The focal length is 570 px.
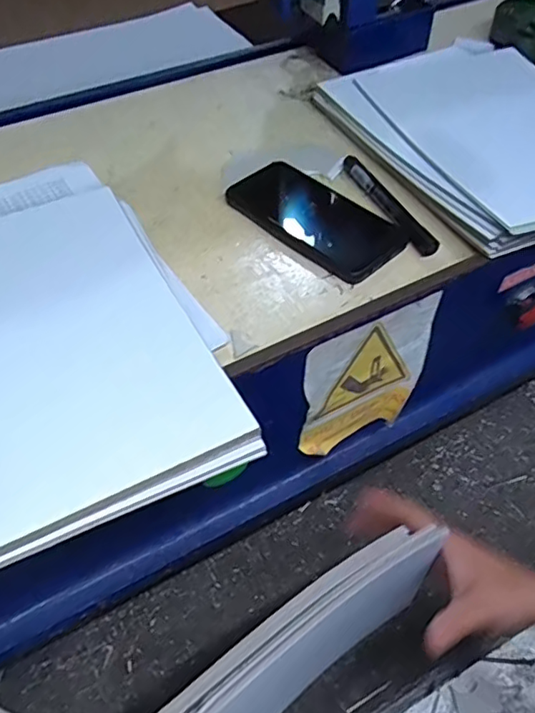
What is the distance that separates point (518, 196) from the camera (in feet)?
2.53

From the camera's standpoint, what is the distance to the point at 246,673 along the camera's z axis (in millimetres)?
394

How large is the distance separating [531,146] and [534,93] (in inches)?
2.65

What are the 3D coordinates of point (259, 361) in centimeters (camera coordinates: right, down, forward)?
(-0.5, 0.3, 40.5)

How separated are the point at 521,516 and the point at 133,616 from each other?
450 mm

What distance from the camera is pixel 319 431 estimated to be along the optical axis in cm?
52.8

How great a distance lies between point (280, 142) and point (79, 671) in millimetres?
576

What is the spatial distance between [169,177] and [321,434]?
0.933 feet

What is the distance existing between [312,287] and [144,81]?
37.0 cm

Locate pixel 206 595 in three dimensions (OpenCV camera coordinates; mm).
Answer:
(-66, 258, 613)

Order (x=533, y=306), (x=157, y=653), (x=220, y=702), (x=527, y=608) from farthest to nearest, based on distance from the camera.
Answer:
(x=157, y=653) > (x=533, y=306) > (x=527, y=608) > (x=220, y=702)

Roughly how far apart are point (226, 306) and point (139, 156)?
22.4cm

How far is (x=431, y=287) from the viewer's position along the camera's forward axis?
0.45 meters

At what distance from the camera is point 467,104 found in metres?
0.73

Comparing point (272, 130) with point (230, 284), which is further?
point (272, 130)

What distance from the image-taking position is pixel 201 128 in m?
0.61

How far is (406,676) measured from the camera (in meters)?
0.56

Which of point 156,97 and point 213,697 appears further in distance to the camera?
point 156,97

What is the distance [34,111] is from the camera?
63.4 cm

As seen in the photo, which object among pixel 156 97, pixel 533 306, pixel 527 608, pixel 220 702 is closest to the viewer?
pixel 220 702

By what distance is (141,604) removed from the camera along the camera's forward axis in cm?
60.8

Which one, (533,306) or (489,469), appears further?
(489,469)

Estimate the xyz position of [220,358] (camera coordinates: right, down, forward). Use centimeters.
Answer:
(-3.4, 0.1, 41.1)
